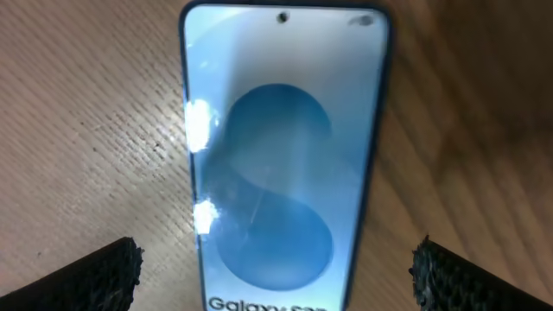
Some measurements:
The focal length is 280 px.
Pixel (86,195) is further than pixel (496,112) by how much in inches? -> With pixel (496,112) set to zero depth, pixel (86,195) sits at 1.1 in.
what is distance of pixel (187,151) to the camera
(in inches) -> Pixel (187,151) sits 5.0 in from the camera.
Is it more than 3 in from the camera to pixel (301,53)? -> yes
